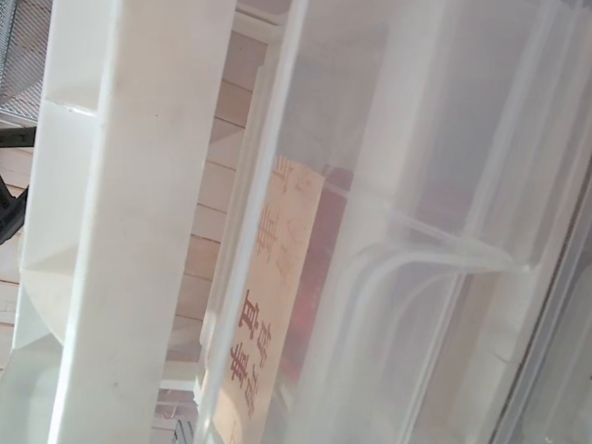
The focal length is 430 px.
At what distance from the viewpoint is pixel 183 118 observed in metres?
0.09

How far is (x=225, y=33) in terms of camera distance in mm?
88

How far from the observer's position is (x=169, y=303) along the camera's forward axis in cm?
9.0

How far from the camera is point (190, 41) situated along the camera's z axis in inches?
3.37

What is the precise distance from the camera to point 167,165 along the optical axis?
87mm

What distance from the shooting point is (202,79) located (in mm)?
88

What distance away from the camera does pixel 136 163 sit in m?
0.08
